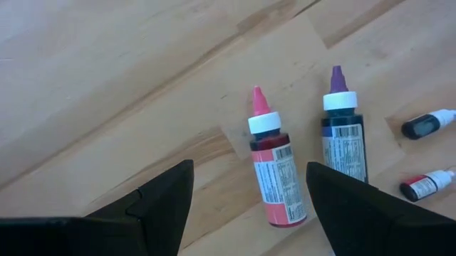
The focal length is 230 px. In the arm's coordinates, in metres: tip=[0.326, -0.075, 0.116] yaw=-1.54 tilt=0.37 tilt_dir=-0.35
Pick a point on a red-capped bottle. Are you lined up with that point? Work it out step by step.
Red-capped bottle: pixel (277, 180)
Where the gripper would land: (224, 150)
Gap right in the image: about 0.038 m
Gap up in the image: about -0.022 m
Image right, in the arm's axes = (cos(yaw), sin(yaw)) = (cos(-1.54), sin(-1.54)) = (0.031, -1.000)
Image up, in the arm's axes = (-sin(yaw), cos(yaw)) = (1.000, 0.031)
Move = gap right * image right + gap up * image up = 0.038 * (0.031, -1.000) + (-0.022) * (1.000, 0.031) = (-0.021, -0.039) m
New position = tip + move = (0.326, -0.075) + (-0.021, -0.039) = (0.305, -0.114) m
Distance to move = sqrt((-0.021)^2 + (-0.039)^2) = 0.044 m
Lined up (within 0.02 m)? 0.044 >= 0.02, so no
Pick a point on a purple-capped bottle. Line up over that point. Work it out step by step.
Purple-capped bottle: pixel (343, 137)
Where the gripper would land: (224, 150)
Gap right in the image: about 0.094 m
Gap up in the image: about 0.012 m
Image right, in the arm's axes = (cos(yaw), sin(yaw)) = (cos(-1.54), sin(-1.54)) = (0.031, -1.000)
Image up, in the arm's axes = (-sin(yaw), cos(yaw)) = (1.000, 0.031)
Move = gap right * image right + gap up * image up = 0.094 * (0.031, -1.000) + 0.012 * (1.000, 0.031) = (0.015, -0.094) m
New position = tip + move = (0.326, -0.075) + (0.015, -0.094) = (0.341, -0.169) m
Distance to move = sqrt(0.015^2 + (-0.094)^2) = 0.095 m
Already lined up (within 0.02 m)? 0.095 >= 0.02, so no
